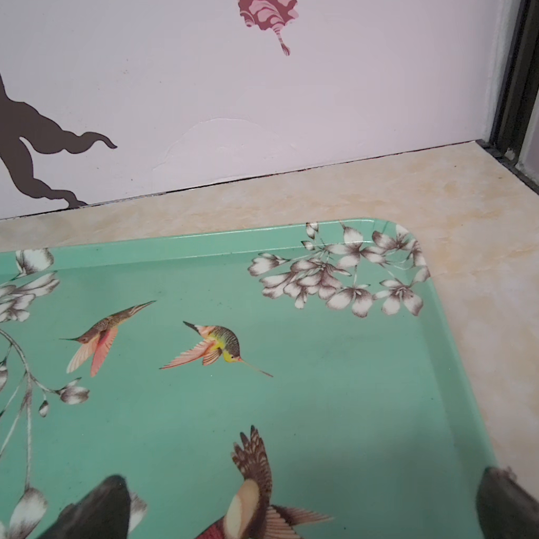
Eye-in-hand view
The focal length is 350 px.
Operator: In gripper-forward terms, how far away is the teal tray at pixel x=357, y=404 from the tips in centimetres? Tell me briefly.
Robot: About 9.3 centimetres.
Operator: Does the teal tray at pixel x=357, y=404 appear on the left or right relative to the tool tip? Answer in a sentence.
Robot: Pretty sure it's right.
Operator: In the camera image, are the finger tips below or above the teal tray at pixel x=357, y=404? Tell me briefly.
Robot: In the camera image, the finger tips are below the teal tray at pixel x=357, y=404.
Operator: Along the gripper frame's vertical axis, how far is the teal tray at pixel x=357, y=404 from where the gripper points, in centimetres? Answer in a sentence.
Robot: Move the gripper 5.7 centimetres down.
